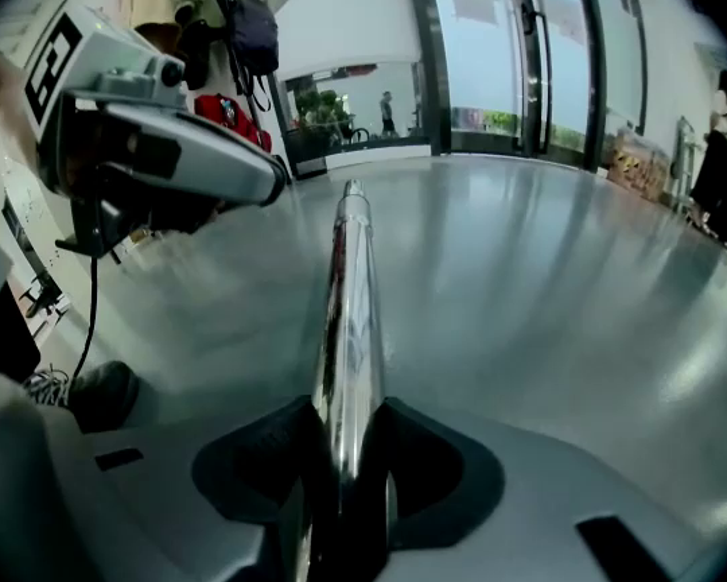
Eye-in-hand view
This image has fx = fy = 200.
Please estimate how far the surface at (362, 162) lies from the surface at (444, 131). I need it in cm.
~61.2 centimeters.

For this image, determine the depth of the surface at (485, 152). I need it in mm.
~1251 millimeters.

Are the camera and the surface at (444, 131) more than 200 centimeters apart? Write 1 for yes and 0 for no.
0

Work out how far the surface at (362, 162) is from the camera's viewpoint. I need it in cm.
~123.0 centimeters.

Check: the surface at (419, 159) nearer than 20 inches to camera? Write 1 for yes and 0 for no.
0

